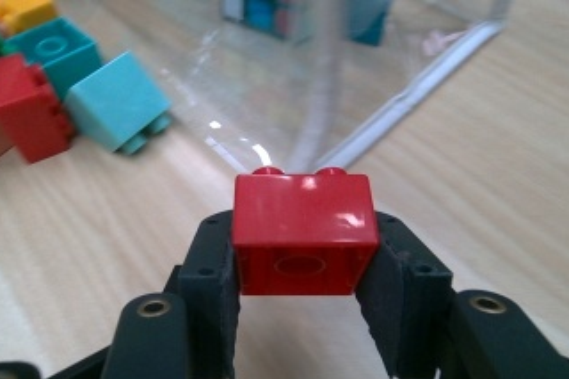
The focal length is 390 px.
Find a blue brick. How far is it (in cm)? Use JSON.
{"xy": [54, 45], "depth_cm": 18.7}
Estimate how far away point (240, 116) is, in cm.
19.2
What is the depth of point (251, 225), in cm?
8.5
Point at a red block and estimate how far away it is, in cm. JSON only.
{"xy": [304, 217], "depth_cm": 8.6}
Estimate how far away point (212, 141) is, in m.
0.18
